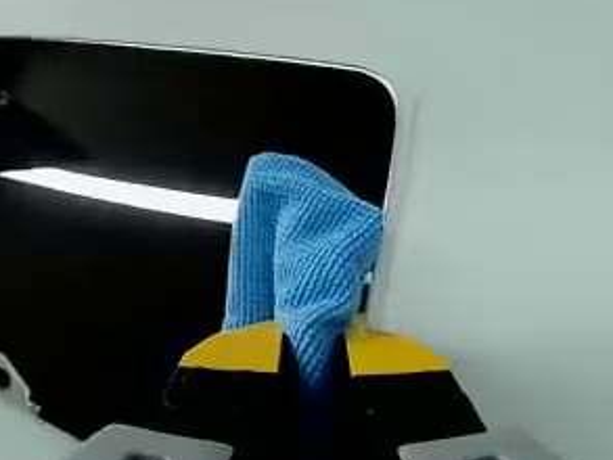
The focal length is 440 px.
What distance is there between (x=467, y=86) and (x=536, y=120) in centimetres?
3.0

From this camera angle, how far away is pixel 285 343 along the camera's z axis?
0.10 m

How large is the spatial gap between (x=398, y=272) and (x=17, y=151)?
0.545 feet

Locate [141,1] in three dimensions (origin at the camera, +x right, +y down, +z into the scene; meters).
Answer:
(-0.078, -0.105, 0.175)

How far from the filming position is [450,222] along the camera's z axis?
0.481ft

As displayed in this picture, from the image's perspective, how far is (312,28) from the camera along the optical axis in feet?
0.54

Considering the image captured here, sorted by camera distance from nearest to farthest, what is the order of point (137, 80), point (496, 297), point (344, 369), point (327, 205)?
point (344, 369)
point (327, 205)
point (496, 297)
point (137, 80)

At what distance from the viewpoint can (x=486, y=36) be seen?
6.11 inches

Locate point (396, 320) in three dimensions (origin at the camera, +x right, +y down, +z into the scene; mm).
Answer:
(29, 31, 143)

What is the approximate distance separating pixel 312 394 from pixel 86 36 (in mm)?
183

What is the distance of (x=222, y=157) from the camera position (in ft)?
0.50

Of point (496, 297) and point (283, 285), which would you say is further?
point (496, 297)

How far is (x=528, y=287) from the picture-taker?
0.460 ft

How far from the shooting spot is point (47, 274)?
0.503 feet

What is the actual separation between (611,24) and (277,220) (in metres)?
0.17

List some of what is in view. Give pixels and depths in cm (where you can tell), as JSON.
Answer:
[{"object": "cloth", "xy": [302, 247], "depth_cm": 11.5}, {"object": "mirror", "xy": [118, 205]}]

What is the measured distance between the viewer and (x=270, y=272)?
0.425ft

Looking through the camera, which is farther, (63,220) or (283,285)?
(63,220)
